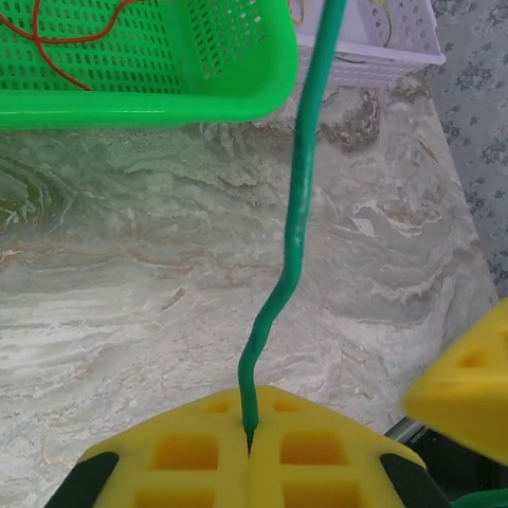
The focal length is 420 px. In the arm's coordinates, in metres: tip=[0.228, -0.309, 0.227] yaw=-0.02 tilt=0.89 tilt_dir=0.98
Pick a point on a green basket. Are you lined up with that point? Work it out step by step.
Green basket: pixel (179, 62)
Going straight down, the gripper lands at: (65, 384)
Offset right in the picture ≈ 0.061 m
Offset up in the picture ≈ 0.261 m
Picture right, in the arm's axes = (cos(yaw), sin(yaw)) = (cos(-0.02), sin(-0.02)) = (1.000, -0.020)
Picture up, in the arm's axes = (-sin(yaw), cos(yaw)) = (0.020, 1.000)
Move = offset right * picture right + offset up * picture up = 0.061 * (1.000, -0.020) + 0.261 * (0.020, 1.000) = (0.066, 0.260) m
Target = tip + move = (0.228, -0.309) + (0.066, 0.260) = (0.294, -0.049) m
Length of the move = sqrt(0.066^2 + 0.260^2) = 0.268 m
Lined up (within 0.02 m)? 0.268 >= 0.02, so no
